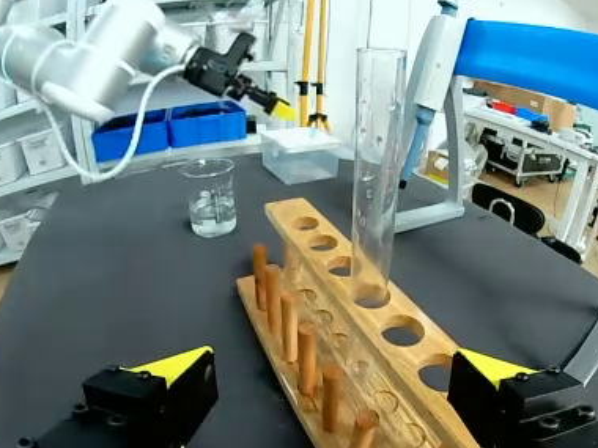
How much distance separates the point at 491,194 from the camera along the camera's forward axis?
1.04 metres

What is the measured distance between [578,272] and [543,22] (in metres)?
4.74

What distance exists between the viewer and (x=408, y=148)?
33.5 centimetres

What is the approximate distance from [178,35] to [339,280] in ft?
1.49

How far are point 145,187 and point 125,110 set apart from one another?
1.78 meters

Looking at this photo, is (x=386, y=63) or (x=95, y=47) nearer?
(x=386, y=63)

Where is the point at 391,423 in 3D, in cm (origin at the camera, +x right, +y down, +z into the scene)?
(5.3, 12.1, 17.0)

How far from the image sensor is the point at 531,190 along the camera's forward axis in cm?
263.0

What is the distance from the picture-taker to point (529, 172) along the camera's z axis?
2.67m

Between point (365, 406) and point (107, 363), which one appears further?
point (107, 363)

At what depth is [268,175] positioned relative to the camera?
59.2 cm

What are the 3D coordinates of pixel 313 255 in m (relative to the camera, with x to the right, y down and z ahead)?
(0.009, 0.020, 0.211)

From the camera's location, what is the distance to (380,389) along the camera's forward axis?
0.636 ft

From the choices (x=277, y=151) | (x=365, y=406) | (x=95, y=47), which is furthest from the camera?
(x=277, y=151)

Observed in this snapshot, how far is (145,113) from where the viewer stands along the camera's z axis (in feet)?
6.41

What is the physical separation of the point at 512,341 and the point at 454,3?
32.3cm

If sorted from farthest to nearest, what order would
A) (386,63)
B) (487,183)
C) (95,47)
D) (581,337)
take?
(487,183), (95,47), (581,337), (386,63)

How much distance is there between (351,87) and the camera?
2.48 meters

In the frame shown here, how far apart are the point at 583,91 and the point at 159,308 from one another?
0.41 metres

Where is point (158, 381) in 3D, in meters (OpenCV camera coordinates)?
(-0.035, 0.037, 0.069)

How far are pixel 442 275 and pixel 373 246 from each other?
0.20 meters

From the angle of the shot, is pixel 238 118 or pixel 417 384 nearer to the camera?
pixel 417 384

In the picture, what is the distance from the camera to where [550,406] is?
5.2 centimetres
